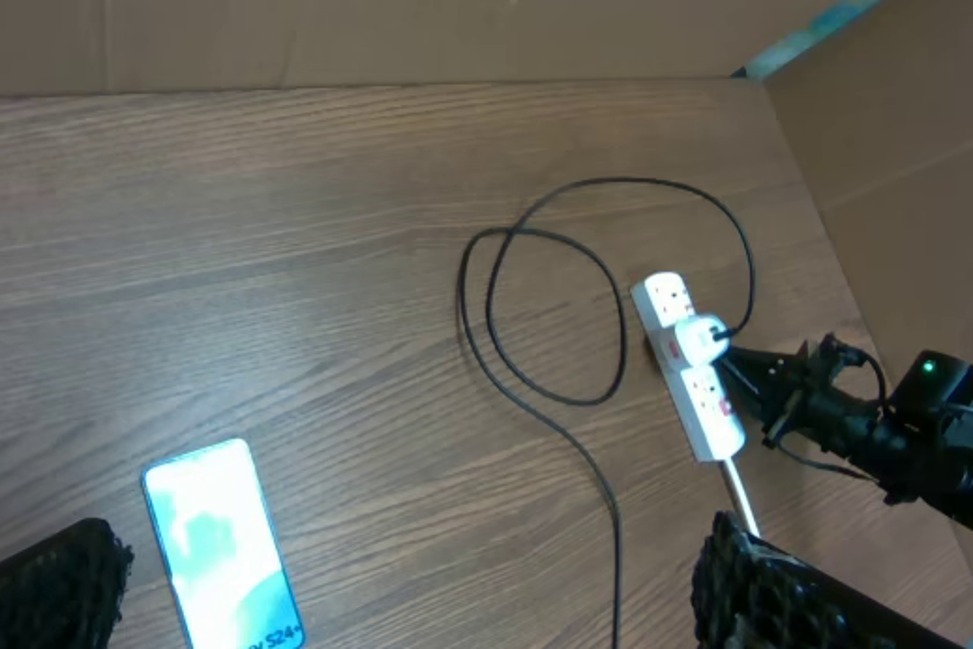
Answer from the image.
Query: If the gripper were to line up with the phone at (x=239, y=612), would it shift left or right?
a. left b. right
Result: a
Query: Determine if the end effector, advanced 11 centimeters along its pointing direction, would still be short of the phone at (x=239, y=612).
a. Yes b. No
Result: a
